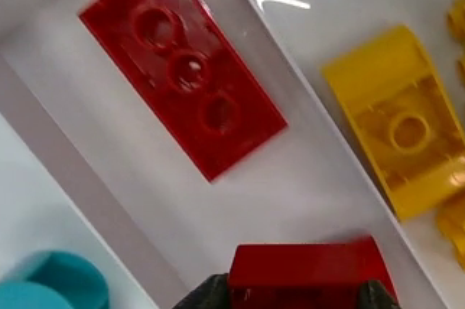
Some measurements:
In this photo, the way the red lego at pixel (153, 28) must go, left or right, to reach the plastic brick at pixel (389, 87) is right.
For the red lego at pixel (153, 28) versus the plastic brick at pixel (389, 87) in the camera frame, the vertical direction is up.
